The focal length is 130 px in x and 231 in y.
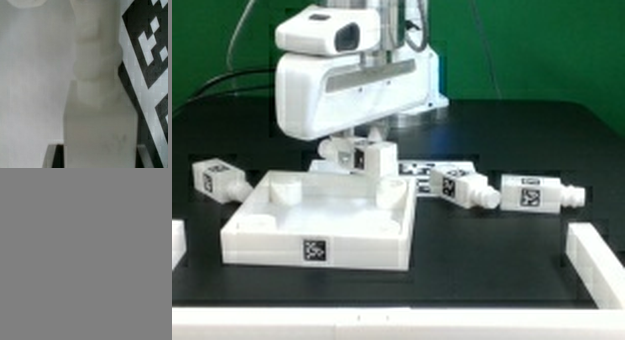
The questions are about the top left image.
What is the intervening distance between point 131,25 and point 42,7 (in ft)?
0.26

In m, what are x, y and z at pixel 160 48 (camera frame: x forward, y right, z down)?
(0.120, 0.071, -0.019)

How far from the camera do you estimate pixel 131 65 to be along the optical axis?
125 millimetres

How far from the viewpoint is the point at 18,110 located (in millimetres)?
136

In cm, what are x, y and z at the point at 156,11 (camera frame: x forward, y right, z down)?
(11.5, 6.4, -3.6)

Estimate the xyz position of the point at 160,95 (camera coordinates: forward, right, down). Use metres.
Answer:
(0.129, 0.075, 0.006)

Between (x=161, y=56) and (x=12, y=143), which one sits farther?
(x=12, y=143)

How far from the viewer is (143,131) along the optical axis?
0.447 feet

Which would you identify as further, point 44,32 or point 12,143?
point 12,143

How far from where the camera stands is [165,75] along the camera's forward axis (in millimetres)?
125

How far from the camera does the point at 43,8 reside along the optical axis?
0.387ft

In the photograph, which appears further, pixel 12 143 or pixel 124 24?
pixel 12 143

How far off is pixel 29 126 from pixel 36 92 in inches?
0.91

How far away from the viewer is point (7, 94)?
0.13 m

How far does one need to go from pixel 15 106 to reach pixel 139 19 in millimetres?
127

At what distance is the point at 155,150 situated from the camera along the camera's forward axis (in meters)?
0.14

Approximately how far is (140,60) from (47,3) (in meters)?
0.09

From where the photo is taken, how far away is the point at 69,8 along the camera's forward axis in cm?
11.7

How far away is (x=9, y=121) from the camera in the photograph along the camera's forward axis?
0.455ft

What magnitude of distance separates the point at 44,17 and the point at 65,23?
0.064 ft
